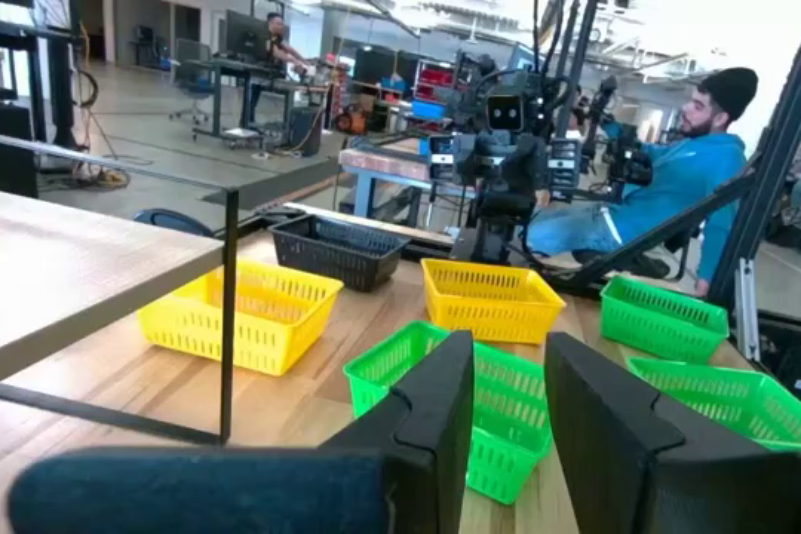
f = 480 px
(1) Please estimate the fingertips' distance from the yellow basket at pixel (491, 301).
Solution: 41.7 centimetres
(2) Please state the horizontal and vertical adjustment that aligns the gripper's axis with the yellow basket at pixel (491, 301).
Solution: right 0.8 centimetres, down 15.5 centimetres
